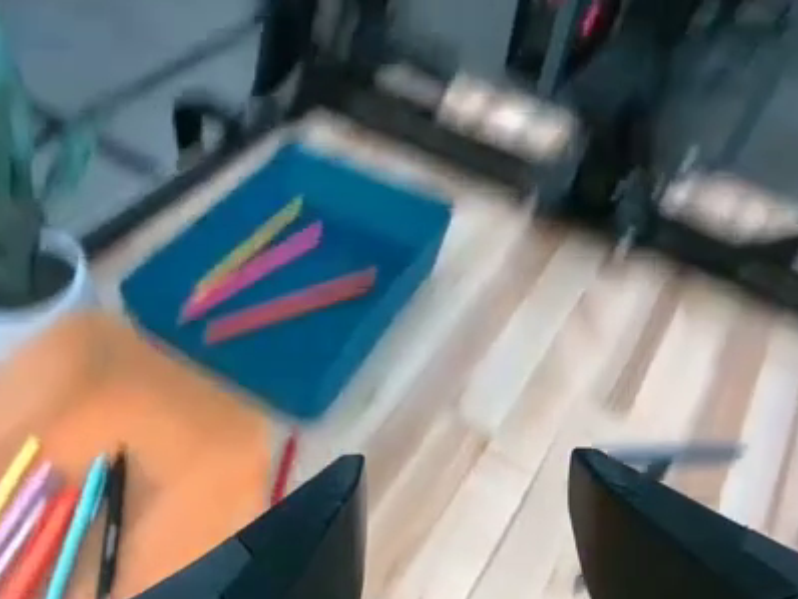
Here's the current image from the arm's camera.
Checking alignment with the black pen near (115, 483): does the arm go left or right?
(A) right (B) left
(B)

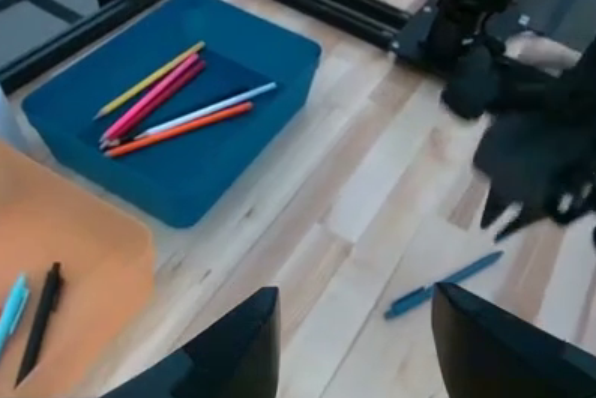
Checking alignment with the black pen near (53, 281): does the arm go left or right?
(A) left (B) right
(A)

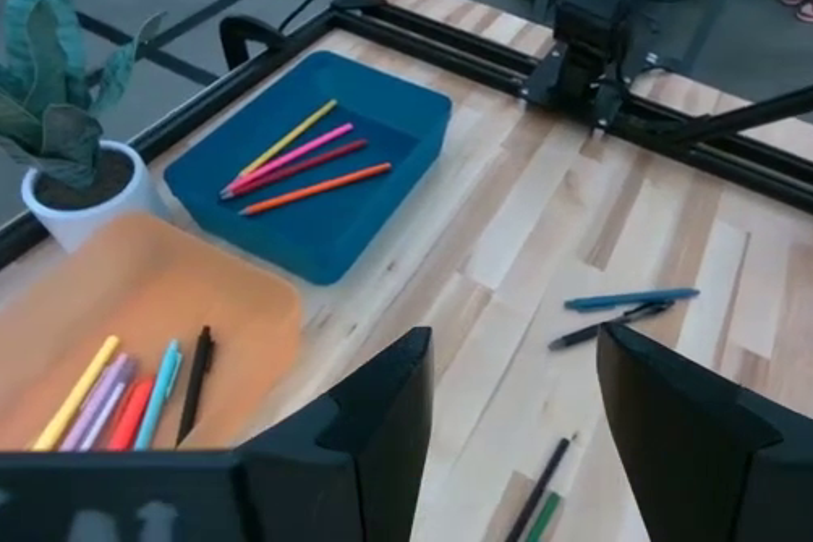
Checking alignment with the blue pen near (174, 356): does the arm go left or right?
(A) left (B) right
(A)

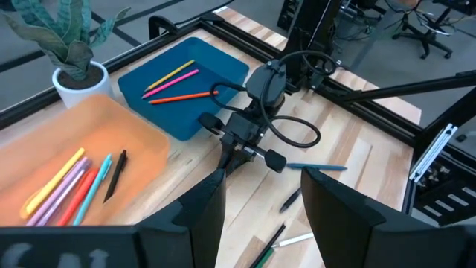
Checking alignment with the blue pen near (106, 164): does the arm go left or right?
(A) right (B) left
(B)

